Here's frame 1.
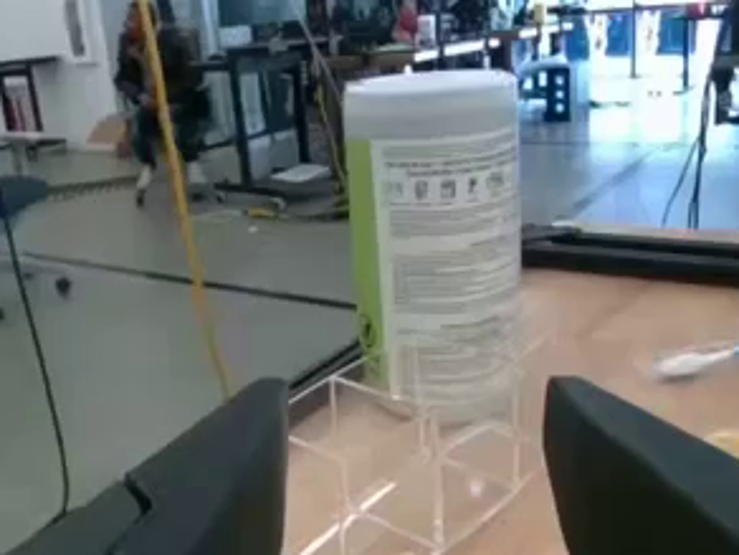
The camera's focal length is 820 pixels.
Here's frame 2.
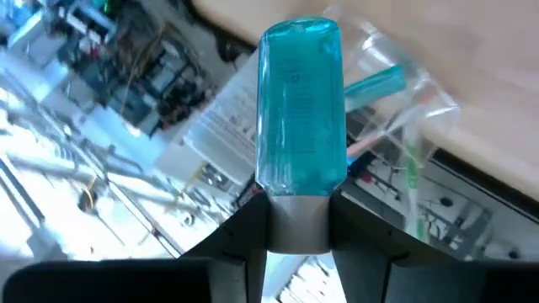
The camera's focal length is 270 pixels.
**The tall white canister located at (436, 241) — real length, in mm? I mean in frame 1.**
207mm

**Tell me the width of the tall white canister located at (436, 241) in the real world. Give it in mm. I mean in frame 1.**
100mm

